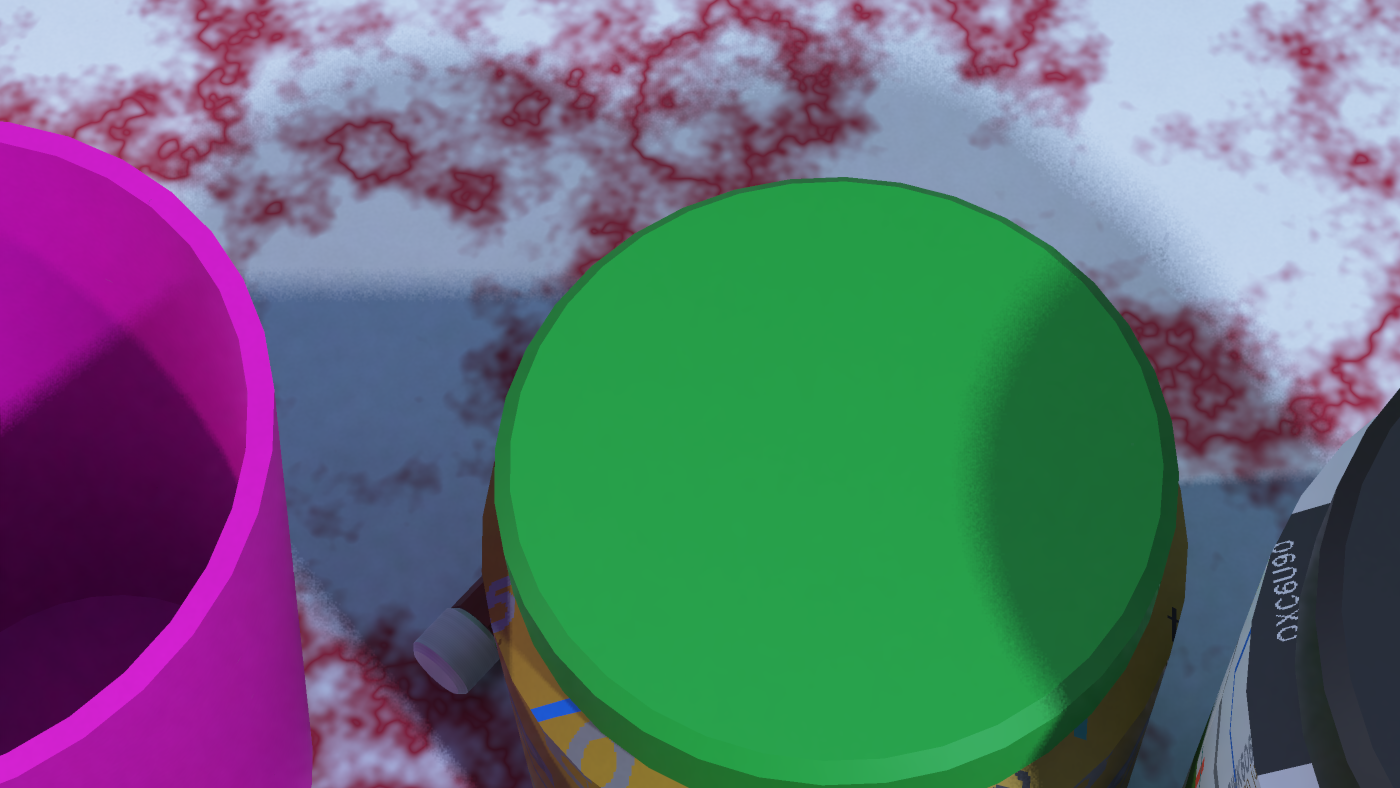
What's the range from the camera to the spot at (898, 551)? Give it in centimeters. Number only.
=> 28.3
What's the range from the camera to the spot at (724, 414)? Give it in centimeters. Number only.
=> 29.2
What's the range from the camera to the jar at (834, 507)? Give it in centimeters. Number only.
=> 28.6
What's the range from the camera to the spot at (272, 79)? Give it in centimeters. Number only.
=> 43.8
